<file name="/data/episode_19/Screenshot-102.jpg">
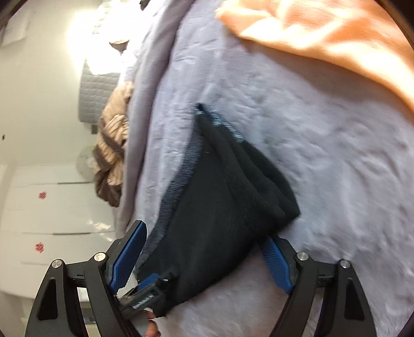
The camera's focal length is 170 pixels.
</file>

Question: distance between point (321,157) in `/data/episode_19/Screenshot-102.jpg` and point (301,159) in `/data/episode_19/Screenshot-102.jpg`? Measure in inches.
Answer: 0.6 inches.

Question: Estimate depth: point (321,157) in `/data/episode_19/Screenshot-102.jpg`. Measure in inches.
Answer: 3.3 inches.

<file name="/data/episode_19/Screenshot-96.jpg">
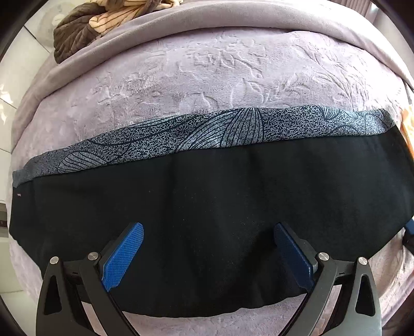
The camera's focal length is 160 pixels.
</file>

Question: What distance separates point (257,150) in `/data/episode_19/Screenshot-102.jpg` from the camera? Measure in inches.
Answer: 4.8 inches.

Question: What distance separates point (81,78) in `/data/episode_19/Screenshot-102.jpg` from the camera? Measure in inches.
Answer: 40.8 inches.

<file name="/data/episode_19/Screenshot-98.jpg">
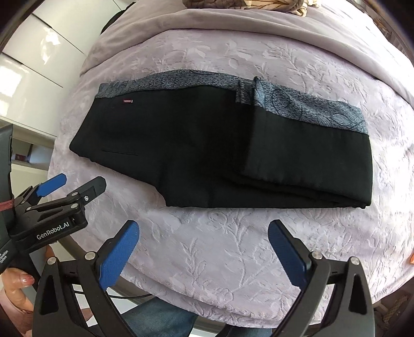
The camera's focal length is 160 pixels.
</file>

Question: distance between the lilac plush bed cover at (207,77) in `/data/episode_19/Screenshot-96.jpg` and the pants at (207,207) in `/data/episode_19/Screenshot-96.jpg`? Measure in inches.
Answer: 5.0 inches.

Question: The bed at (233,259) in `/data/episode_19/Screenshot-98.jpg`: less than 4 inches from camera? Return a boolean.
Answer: False

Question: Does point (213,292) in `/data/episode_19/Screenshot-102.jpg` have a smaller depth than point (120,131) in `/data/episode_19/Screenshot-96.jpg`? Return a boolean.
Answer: False

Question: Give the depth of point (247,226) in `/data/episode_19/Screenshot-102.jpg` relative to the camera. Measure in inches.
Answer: 4.1 inches.

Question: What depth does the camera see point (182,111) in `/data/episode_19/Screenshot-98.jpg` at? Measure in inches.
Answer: 8.9 inches.

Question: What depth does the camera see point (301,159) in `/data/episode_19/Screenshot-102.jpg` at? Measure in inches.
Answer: 3.8 inches.

